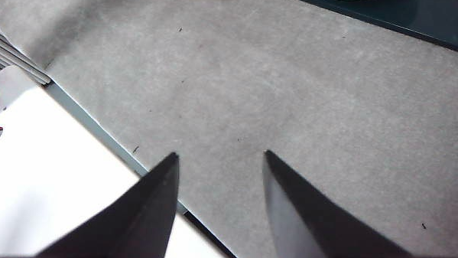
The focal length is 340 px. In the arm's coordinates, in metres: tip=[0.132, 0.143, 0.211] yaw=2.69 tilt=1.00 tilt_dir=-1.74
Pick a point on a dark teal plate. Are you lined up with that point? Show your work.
Dark teal plate: pixel (420, 8)
Where the gripper would land if it went straight down: (317, 240)
Gap right in the picture ≈ 0.127 m
Gap up in the picture ≈ 0.195 m
Picture right, in the arm's axes = (cos(yaw), sin(yaw)) = (cos(2.69), sin(2.69)) = (-0.900, 0.436)
Picture up, in the arm's axes = (-sin(yaw), cos(yaw)) = (-0.436, -0.900)
Move = gap right · picture right + gap up · picture up = 0.127 · (-0.900, 0.436) + 0.195 · (-0.436, -0.900) = (-0.199, -0.120) m
Goal = tip + move = (0.132, 0.143) + (-0.199, -0.120) = (-0.067, 0.023) m
Distance to move = √((-0.199)² + (-0.120)²) = 0.232 m
Lined up (within 0.02 m)? 0.232 ≥ 0.02, so no
